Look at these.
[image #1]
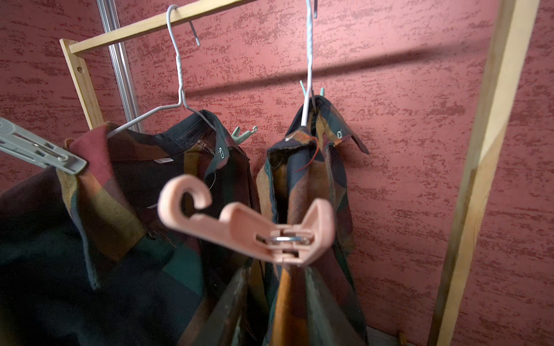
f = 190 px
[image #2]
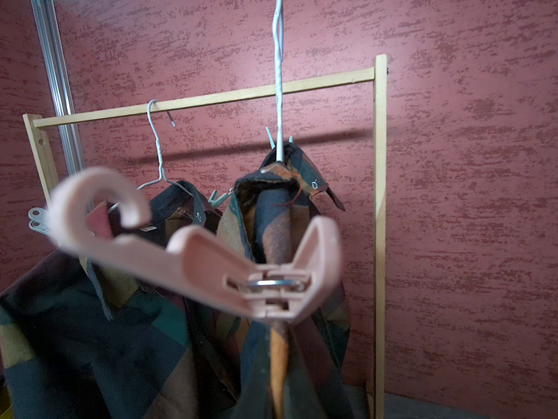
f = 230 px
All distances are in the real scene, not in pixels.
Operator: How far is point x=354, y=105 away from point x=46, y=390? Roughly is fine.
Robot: 52 centimetres
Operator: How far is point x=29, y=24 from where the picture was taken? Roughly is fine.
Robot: 60 centimetres
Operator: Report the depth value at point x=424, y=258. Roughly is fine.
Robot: 46 centimetres
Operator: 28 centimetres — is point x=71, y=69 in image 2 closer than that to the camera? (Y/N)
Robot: N
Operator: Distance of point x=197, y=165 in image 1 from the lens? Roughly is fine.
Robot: 32 centimetres
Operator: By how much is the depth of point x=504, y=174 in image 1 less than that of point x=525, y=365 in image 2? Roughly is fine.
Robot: 17 centimetres
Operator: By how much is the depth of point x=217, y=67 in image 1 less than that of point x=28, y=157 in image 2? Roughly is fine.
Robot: 14 centimetres
